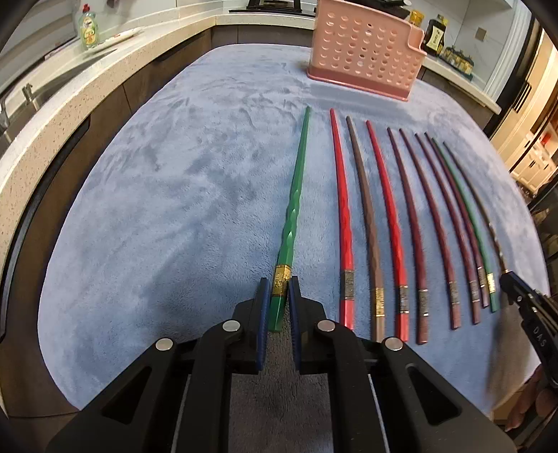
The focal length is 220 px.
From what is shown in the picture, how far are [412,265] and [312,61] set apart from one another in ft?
1.04

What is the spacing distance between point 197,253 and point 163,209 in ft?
0.16

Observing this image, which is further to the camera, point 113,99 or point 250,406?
point 113,99

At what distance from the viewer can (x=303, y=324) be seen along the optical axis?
0.08 m

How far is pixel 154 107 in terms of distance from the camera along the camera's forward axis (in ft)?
0.75

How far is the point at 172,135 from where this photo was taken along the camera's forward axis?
197 millimetres

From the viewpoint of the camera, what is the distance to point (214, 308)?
0.400 ft

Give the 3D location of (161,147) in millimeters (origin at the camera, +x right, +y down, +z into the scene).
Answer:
(-116, -78, 186)

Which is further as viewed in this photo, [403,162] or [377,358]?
[403,162]

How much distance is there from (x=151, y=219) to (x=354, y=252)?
15.2 cm

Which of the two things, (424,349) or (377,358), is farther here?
(424,349)

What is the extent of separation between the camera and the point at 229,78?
0.27 metres

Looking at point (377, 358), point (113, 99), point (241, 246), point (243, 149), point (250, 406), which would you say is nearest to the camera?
point (377, 358)

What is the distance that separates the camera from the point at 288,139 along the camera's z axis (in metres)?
0.20

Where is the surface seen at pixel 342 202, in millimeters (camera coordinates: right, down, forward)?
(48, -18, 164)

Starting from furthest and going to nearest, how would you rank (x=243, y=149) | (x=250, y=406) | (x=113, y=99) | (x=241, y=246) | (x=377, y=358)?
(x=113, y=99)
(x=243, y=149)
(x=241, y=246)
(x=250, y=406)
(x=377, y=358)

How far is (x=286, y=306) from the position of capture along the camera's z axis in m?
0.12

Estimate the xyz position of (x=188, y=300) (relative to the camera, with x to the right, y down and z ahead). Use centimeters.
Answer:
(-5.6, 4.5, 12.3)

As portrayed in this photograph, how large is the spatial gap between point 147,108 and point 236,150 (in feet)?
0.56

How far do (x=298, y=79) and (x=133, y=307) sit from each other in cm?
34.9

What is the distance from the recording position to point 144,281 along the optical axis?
0.408ft

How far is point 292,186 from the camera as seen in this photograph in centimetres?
17.0

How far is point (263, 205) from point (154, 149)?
130 mm
